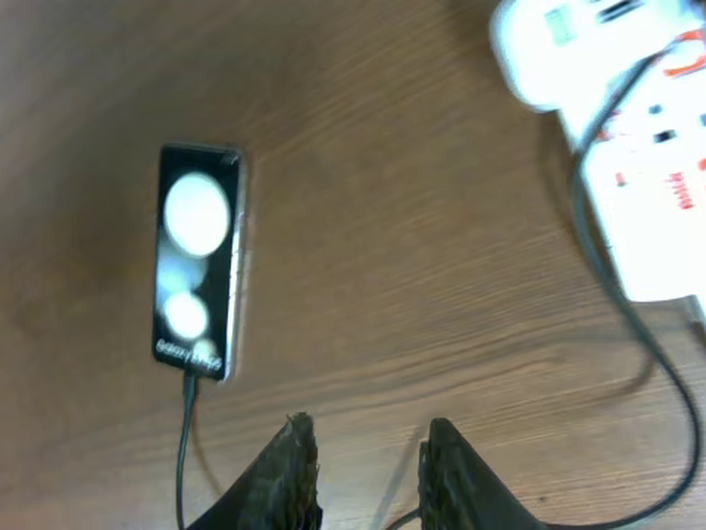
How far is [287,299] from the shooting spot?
32.5 cm

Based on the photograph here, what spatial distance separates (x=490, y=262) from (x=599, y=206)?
0.218 ft

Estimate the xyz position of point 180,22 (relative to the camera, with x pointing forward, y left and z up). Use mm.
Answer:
(333, 119, 167)

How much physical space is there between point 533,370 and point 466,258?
7.3 centimetres

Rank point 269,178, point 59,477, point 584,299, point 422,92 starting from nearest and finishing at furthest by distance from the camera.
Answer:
point 584,299
point 422,92
point 269,178
point 59,477

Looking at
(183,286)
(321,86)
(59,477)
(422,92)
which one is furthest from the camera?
(59,477)

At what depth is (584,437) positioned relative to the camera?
25.9cm

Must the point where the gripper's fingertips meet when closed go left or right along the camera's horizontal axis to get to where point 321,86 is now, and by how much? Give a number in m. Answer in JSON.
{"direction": "left", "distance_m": 0.023}

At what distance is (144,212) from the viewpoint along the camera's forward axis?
14.40 inches

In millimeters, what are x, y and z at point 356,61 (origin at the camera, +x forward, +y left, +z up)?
(286, -2, 122)

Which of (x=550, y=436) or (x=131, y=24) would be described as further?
(x=131, y=24)

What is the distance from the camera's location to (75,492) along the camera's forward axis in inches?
17.28

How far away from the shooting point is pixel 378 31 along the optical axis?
0.914 feet

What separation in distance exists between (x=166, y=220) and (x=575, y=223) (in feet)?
0.892

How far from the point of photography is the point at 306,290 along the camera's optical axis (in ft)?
1.045

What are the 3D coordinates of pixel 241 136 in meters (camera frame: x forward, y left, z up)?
(0.324, 0.074, 0.087)

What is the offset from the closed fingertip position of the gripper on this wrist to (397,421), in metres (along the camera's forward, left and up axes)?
(0.209, -0.025, -0.065)

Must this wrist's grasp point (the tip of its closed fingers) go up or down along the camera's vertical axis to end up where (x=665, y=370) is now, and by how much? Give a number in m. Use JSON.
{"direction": "down", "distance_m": 0.020}

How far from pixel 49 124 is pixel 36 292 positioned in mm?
145

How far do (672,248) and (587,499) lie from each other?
0.493 ft

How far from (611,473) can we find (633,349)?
0.235 feet

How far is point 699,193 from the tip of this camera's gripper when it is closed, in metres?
0.196

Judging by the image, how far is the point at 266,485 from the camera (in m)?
0.065

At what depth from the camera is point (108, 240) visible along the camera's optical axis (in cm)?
38.5

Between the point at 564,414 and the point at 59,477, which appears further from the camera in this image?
the point at 59,477

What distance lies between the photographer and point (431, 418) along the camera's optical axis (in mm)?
294

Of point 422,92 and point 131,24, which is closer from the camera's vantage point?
point 422,92
